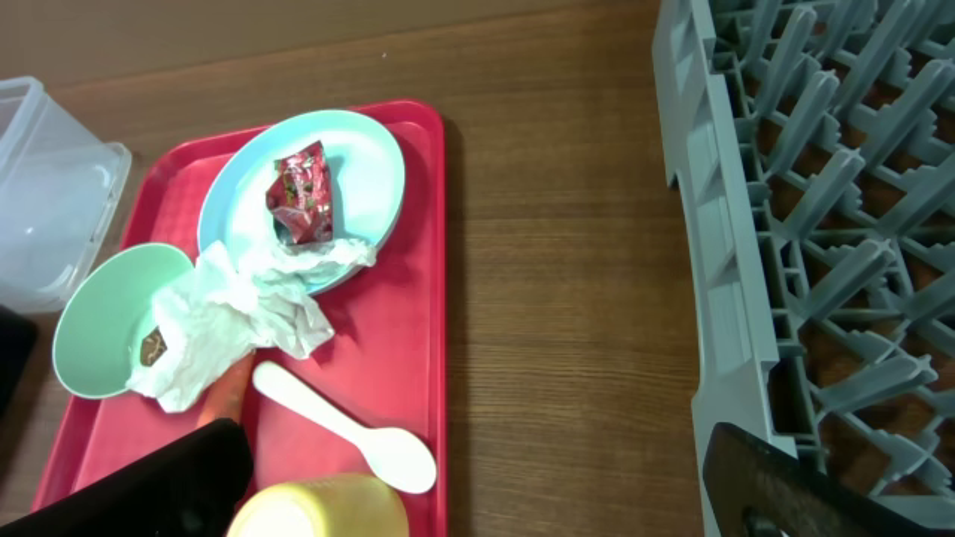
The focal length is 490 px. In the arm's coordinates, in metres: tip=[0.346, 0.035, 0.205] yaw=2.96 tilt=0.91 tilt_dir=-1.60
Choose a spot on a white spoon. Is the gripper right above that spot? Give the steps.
White spoon: pixel (396, 454)
Going straight down, the gripper lands at: (543, 489)
Gap right in the image: about -0.088 m
Gap up in the image: about 0.020 m
Image right, in the arm's axes = (cos(yaw), sin(yaw)) = (cos(2.96), sin(2.96)) = (-0.984, 0.181)
Image up, in the arm's axes = (-sin(yaw), cos(yaw)) = (-0.181, -0.984)
Move = gap right * image right + gap up * image up = -0.088 * (-0.984, 0.181) + 0.020 * (-0.181, -0.984) = (0.083, -0.036) m
Target = tip + move = (0.346, 0.035) + (0.083, -0.036) = (0.429, -0.001) m
Distance to move = sqrt(0.083^2 + (-0.036)^2) = 0.090 m
Lined up (within 0.02 m)? 0.090 >= 0.02, so no
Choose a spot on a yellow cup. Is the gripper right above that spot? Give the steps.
Yellow cup: pixel (339, 506)
Going straight down, the gripper lands at: (543, 489)
Gap right in the image: about -0.096 m
Gap up in the image: about -0.009 m
Image right, in the arm's axes = (cos(yaw), sin(yaw)) = (cos(2.96), sin(2.96)) = (-0.984, 0.181)
Image up, in the arm's axes = (-sin(yaw), cos(yaw)) = (-0.181, -0.984)
Move = gap right * image right + gap up * image up = -0.096 * (-0.984, 0.181) + (-0.009) * (-0.181, -0.984) = (0.096, -0.009) m
Target = tip + move = (0.346, 0.035) + (0.096, -0.009) = (0.442, 0.026) m
Distance to move = sqrt(0.096^2 + (-0.009)^2) = 0.096 m
Lined up (within 0.02 m)? 0.096 >= 0.02, so no
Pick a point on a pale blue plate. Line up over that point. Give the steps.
Pale blue plate: pixel (366, 163)
Going straight down, the gripper lands at: (543, 489)
Gap right in the image: about -0.134 m
Gap up in the image: about 0.252 m
Image right, in the arm's axes = (cos(yaw), sin(yaw)) = (cos(2.96), sin(2.96)) = (-0.984, 0.181)
Image up, in the arm's axes = (-sin(yaw), cos(yaw)) = (-0.181, -0.984)
Move = gap right * image right + gap up * image up = -0.134 * (-0.984, 0.181) + 0.252 * (-0.181, -0.984) = (0.086, -0.272) m
Target = tip + move = (0.346, 0.035) + (0.086, -0.272) = (0.432, -0.237) m
Distance to move = sqrt(0.086^2 + (-0.272)^2) = 0.285 m
Lined up to begin with (within 0.02 m)? 0.285 >= 0.02, so no
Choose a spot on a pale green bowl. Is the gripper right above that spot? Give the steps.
Pale green bowl: pixel (105, 327)
Going straight down, the gripper lands at: (543, 489)
Gap right in the image: about -0.334 m
Gap up in the image: about 0.116 m
Image right, in the arm's axes = (cos(yaw), sin(yaw)) = (cos(2.96), sin(2.96)) = (-0.984, 0.181)
Image up, in the arm's axes = (-sin(yaw), cos(yaw)) = (-0.181, -0.984)
Move = gap right * image right + gap up * image up = -0.334 * (-0.984, 0.181) + 0.116 * (-0.181, -0.984) = (0.308, -0.175) m
Target = tip + move = (0.346, 0.035) + (0.308, -0.175) = (0.654, -0.140) m
Distance to move = sqrt(0.308^2 + (-0.175)^2) = 0.354 m
Lined up (within 0.02 m)? 0.354 >= 0.02, so no
